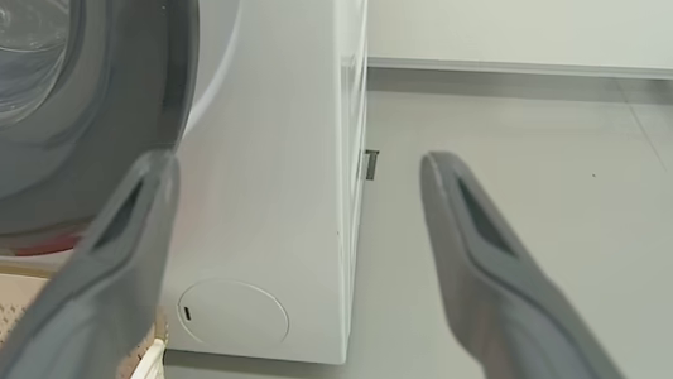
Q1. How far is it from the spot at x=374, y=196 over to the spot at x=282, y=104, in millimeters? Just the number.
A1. 467

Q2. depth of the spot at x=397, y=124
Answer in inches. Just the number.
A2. 42.8

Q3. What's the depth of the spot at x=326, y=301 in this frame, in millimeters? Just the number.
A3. 581

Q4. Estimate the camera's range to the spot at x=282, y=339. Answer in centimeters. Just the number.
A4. 61.7

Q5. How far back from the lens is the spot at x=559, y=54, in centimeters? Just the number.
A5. 106.7

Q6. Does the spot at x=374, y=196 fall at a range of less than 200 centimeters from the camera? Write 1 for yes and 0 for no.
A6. 1

